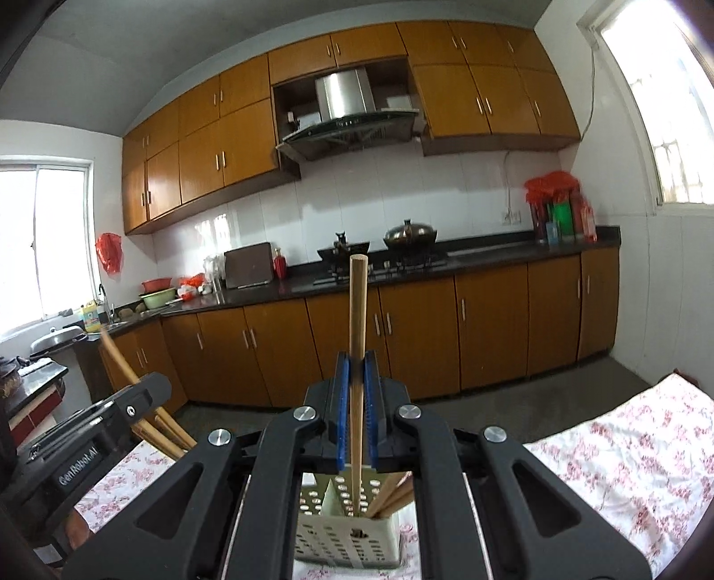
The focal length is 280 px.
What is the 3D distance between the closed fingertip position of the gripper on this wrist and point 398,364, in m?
1.35

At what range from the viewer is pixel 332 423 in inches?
3.00

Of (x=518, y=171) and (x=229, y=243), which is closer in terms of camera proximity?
(x=518, y=171)

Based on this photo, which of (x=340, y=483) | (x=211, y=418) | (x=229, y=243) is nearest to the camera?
(x=340, y=483)

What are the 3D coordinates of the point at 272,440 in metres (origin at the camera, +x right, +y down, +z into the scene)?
(-0.023, 0.041, 0.065)

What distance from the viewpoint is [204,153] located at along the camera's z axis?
1.53 m

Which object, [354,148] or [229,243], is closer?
[354,148]

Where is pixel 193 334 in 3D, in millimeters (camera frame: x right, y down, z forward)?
(-1062, 290, 1554)

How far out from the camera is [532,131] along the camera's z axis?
124.4 cm

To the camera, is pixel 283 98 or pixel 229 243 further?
pixel 229 243

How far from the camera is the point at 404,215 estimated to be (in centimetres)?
181.5

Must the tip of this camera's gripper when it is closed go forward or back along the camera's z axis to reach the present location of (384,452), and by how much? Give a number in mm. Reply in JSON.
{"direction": "back", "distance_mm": 63}

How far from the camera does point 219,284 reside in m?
2.00

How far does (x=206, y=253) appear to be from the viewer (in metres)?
2.08

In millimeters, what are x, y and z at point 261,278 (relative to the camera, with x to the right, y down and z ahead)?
(-701, -86, 1944)

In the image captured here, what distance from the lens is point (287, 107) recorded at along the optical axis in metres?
1.66

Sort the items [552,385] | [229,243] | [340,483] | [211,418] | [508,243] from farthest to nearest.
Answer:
[229,243], [508,243], [211,418], [552,385], [340,483]

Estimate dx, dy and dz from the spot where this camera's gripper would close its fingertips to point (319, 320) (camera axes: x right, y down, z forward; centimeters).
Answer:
(-19.6, 12.4, 129.5)

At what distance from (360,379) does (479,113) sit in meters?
1.75

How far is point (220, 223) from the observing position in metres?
2.02

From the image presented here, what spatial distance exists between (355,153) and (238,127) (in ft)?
2.75

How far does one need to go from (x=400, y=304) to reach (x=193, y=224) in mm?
1903

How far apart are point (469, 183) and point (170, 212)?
2206 mm

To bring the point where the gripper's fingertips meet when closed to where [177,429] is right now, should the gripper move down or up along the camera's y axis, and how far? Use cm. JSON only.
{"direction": "down", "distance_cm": 6.7}

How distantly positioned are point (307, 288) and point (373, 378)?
1.36 metres

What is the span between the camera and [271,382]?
154.1 cm

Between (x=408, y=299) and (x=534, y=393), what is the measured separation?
3.063 feet
